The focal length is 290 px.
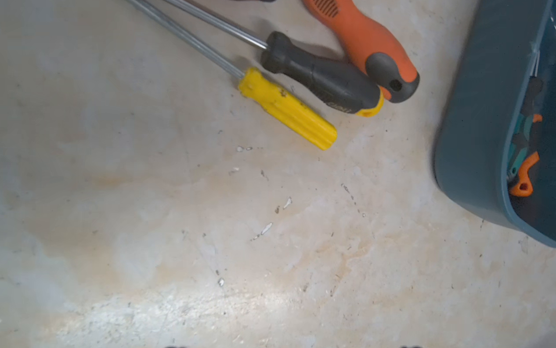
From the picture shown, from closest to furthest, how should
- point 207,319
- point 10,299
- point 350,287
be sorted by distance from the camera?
point 10,299
point 207,319
point 350,287

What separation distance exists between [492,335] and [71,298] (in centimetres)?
42.7

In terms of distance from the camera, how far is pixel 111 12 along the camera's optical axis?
0.148 metres

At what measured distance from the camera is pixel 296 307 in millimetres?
211

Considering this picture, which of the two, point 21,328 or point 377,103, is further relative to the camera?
point 377,103

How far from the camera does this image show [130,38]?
152 mm

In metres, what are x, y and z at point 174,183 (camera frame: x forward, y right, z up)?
(0.167, -0.058, -0.006)

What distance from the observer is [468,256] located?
11.89 inches

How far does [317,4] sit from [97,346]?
0.219 metres

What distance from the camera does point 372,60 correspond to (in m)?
0.192

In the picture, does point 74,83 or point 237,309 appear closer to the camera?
point 74,83

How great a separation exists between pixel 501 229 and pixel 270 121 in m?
0.303

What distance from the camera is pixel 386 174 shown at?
0.785ft

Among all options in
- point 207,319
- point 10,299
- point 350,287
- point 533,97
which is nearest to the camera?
point 10,299

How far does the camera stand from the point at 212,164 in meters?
0.175

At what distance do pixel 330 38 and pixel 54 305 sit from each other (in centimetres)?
21.6

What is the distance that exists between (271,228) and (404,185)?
0.126 m

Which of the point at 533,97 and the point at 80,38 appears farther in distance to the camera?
the point at 533,97

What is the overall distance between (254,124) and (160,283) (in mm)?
103

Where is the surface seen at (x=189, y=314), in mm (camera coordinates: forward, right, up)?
(177, -53, -80)

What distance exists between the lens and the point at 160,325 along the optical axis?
17.0cm

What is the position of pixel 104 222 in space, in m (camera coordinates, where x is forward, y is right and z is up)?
(0.153, -0.089, -0.024)

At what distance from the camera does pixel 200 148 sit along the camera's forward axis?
0.563 ft
